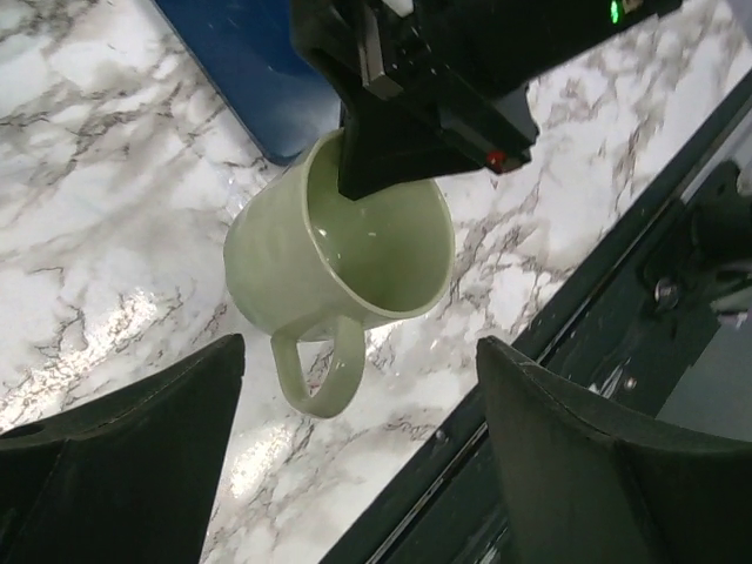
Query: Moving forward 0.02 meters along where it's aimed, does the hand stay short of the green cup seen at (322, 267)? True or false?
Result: true
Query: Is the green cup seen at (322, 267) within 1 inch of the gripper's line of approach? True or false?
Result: true
